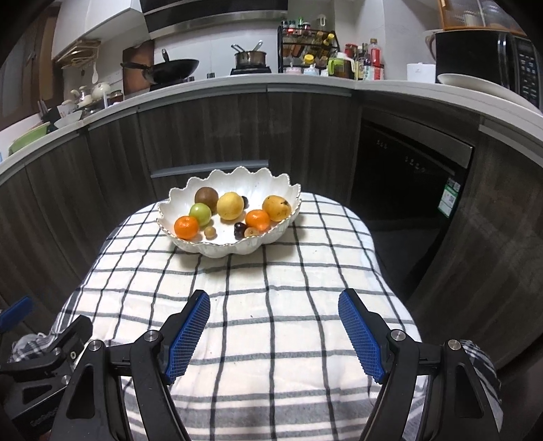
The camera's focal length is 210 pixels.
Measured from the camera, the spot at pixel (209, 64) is 1.08 meters away.
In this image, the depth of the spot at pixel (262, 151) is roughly 0.91 meters.
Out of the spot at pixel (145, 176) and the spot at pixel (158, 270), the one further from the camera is the spot at pixel (145, 176).
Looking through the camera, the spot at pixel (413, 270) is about 0.52 meters away.
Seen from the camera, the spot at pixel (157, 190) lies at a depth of 0.98 meters.
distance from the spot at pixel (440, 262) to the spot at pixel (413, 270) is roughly 0.13 meters
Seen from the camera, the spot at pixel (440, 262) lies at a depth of 0.39 meters.
